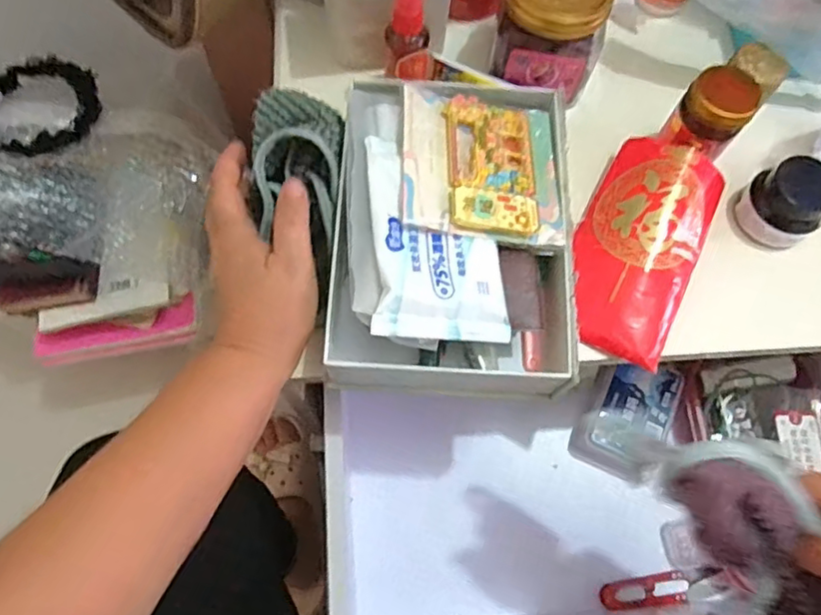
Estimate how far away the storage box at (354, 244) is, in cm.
36.8
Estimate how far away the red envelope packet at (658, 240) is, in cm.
39.3
